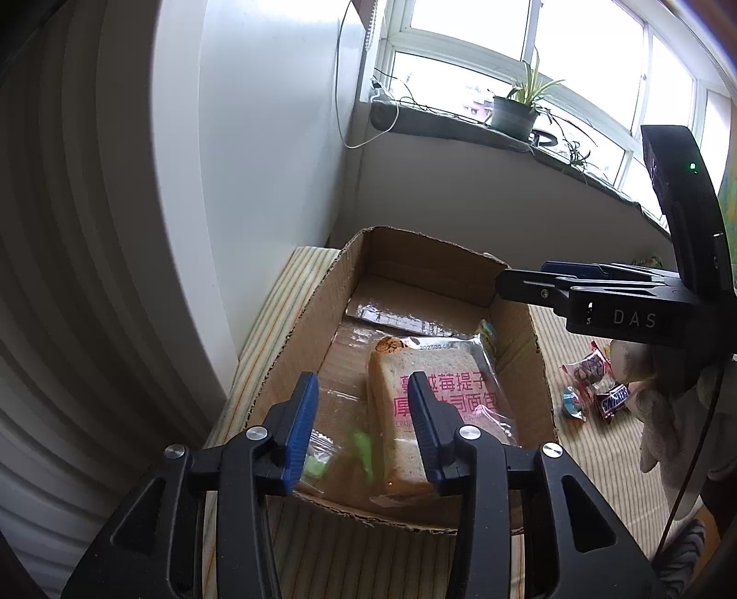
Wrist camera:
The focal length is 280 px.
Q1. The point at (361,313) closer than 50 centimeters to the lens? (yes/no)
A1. yes

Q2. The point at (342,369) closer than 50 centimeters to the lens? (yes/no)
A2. yes

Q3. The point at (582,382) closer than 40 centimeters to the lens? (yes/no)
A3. yes

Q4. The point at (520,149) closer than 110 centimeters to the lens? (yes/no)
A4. yes

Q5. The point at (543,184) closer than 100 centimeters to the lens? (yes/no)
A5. yes

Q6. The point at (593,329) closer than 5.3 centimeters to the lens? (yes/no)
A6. no

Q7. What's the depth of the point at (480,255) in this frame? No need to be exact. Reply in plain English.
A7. In camera coordinates, the point at (480,255) has a depth of 28 centimeters.

